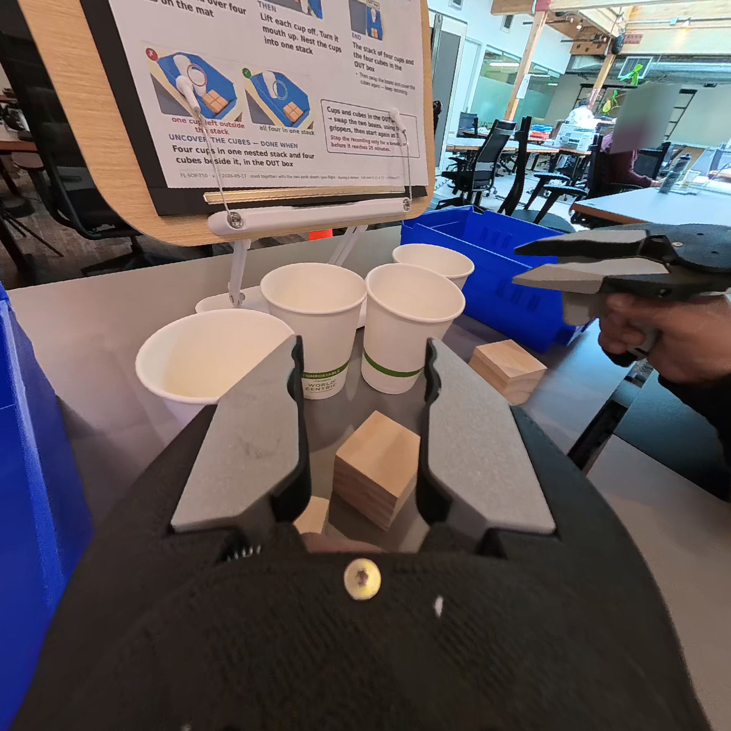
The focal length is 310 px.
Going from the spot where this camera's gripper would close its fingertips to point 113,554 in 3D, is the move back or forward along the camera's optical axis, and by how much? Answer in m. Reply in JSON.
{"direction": "back", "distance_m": 0.096}

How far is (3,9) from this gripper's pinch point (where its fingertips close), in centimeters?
199.2

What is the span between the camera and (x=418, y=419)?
0.30 meters

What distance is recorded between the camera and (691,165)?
4.26 m

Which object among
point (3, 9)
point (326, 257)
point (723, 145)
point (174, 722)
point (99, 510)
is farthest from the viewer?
point (723, 145)

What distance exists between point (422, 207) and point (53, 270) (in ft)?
8.25

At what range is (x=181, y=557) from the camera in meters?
0.06

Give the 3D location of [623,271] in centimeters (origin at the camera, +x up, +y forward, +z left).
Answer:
(7.1, 23.3, -19.5)

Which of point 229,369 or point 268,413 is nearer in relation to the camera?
point 268,413

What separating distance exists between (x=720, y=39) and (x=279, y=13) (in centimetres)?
804.8

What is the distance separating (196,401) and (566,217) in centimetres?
494.2

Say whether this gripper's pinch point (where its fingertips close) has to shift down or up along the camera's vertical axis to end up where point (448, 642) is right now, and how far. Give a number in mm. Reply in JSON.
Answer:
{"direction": "down", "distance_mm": 54}

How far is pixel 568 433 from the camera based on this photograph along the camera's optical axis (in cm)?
30.8

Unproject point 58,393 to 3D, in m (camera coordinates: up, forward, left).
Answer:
(-0.026, 0.281, 0.281)

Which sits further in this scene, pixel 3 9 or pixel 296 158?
pixel 3 9

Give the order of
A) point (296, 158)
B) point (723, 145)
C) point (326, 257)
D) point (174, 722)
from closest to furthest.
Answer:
point (174, 722) → point (296, 158) → point (326, 257) → point (723, 145)

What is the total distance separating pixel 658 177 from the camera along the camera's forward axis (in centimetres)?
329.9

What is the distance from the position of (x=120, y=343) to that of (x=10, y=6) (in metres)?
1.75

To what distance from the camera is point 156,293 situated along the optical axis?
425mm

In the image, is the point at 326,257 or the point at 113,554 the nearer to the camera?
the point at 113,554

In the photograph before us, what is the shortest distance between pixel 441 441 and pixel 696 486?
352 millimetres

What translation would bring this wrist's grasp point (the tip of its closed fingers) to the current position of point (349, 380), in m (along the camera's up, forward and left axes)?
(-0.031, 0.182, 0.017)

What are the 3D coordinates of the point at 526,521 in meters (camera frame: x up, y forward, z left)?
(-0.031, 0.062, -0.032)

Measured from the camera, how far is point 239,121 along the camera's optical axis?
9.49 inches

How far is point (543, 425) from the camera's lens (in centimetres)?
31.4

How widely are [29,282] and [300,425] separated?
8.338ft

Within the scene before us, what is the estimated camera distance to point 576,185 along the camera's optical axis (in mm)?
4748
